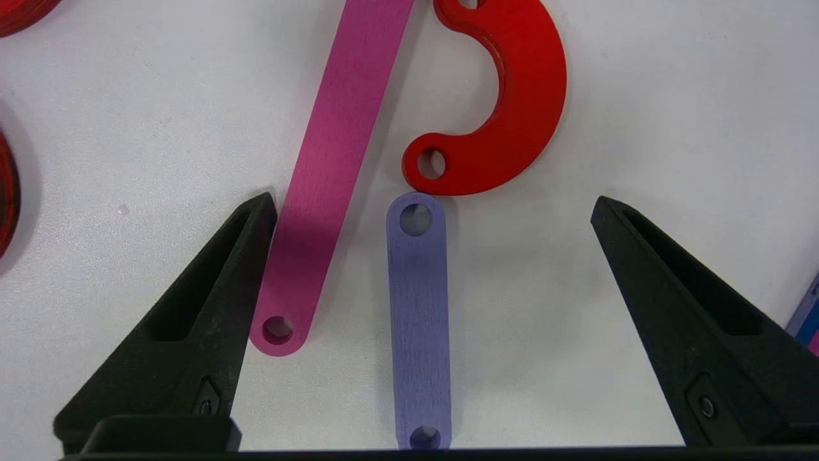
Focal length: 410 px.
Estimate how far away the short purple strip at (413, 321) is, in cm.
12.9
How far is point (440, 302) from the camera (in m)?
0.129
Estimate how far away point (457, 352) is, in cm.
13.8
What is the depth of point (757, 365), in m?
0.068
